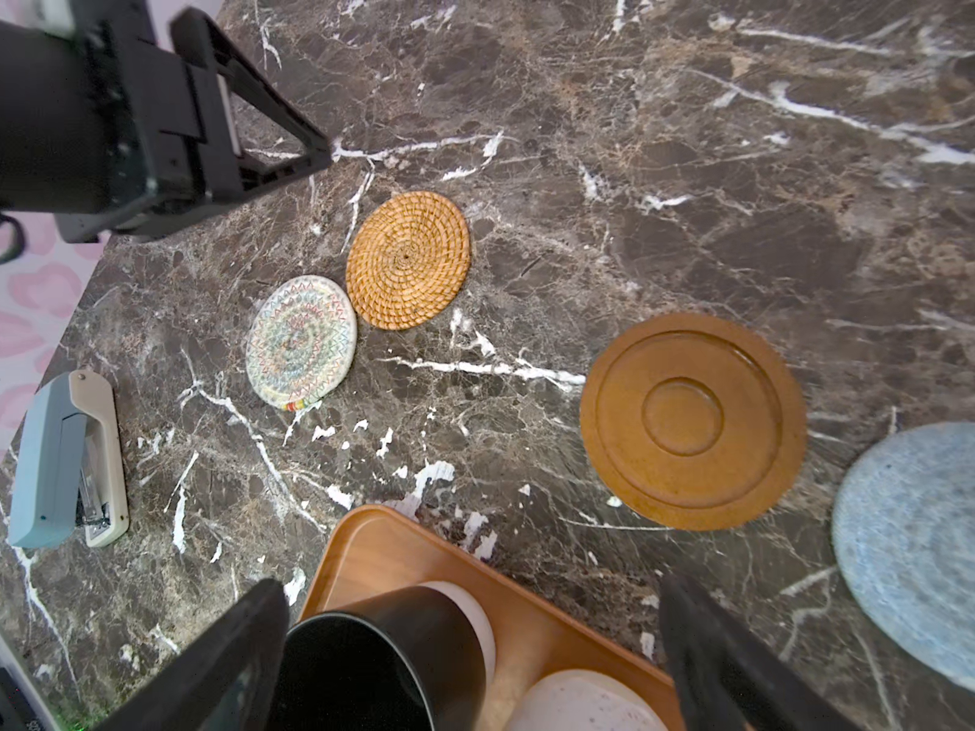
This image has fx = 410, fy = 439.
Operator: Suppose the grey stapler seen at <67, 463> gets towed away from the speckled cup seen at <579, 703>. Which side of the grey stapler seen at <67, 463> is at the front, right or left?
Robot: left
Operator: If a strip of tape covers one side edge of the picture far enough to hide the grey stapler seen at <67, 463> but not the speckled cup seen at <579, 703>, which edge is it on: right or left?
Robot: left
